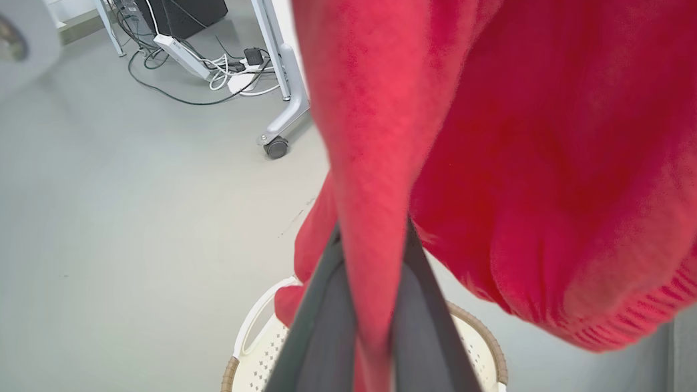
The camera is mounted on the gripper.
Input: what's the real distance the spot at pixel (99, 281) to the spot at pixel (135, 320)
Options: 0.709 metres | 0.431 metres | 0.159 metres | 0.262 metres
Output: 0.159 metres
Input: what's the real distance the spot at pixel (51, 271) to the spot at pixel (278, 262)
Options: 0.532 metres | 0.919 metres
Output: 0.532 metres
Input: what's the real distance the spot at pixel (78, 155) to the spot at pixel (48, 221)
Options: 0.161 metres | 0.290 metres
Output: 0.290 metres
